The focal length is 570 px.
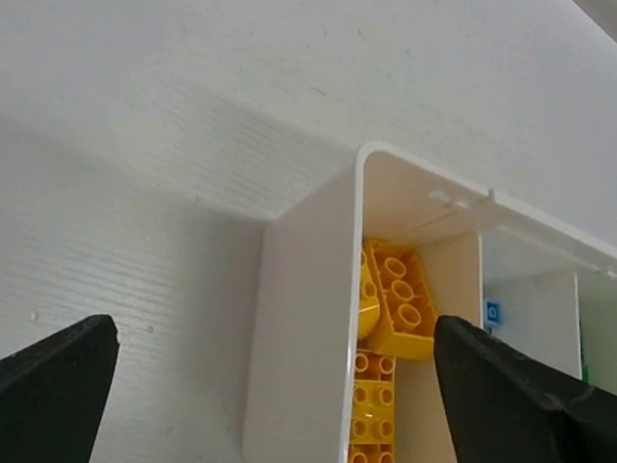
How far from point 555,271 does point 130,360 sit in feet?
0.824

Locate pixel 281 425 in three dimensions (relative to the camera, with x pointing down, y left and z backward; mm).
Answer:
(79, 11, -227)

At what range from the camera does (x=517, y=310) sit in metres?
0.364

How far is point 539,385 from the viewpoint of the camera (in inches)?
3.67

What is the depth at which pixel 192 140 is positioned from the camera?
290 millimetres

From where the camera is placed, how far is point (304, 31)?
1.168ft

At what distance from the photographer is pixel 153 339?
0.826 ft

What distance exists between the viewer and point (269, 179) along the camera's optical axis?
0.312 meters

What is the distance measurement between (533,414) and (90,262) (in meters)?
0.205

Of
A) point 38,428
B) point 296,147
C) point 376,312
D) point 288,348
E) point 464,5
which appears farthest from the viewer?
point 464,5

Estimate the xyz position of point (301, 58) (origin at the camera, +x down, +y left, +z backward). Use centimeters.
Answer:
(-10.3, 0.4, -34.9)

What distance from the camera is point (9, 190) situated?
233 millimetres

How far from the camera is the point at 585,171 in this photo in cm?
52.1

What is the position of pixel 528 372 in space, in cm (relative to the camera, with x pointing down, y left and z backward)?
(2.5, -3.9, -10.0)

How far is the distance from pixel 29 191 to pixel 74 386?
0.145 m

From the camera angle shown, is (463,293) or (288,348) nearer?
(288,348)

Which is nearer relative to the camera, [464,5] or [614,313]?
[614,313]

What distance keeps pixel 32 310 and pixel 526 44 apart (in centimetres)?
46.1

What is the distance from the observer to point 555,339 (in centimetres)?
33.6

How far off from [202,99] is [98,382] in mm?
196

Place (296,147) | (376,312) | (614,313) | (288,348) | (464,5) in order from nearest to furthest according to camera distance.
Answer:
(288,348) → (376,312) → (296,147) → (614,313) → (464,5)

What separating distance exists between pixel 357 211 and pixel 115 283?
0.113 meters

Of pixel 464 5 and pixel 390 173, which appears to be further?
pixel 464 5
